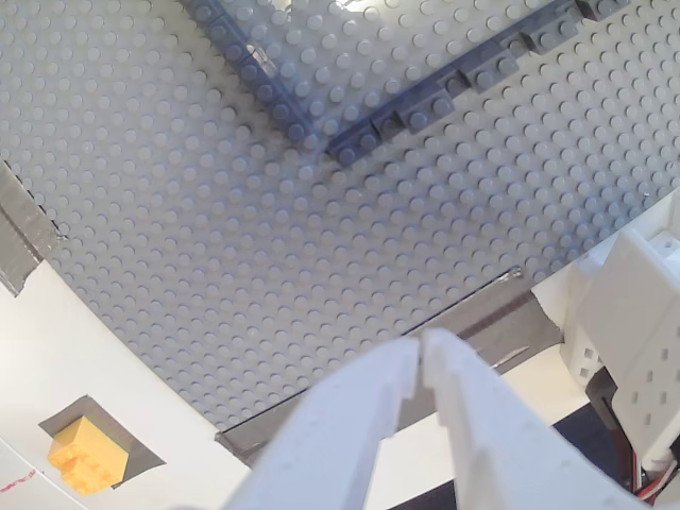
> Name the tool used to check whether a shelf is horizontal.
A spirit level.
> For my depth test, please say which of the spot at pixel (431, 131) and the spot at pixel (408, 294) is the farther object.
The spot at pixel (408, 294) is further away.
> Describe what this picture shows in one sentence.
A pale gripper reaches over a grey studded baseplate with dark bricks on it, while a yellow-orange brick sits on tape off to one side and a white mechanical part is on the other.
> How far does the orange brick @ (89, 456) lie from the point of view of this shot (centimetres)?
22.6 centimetres or so.
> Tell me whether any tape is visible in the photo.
Yes, there are strips of grey tape.
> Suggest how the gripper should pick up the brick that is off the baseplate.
Grip opposite sides gently, then lift straight up.
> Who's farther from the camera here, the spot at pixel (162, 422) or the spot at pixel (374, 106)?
The spot at pixel (162, 422) is more distant.
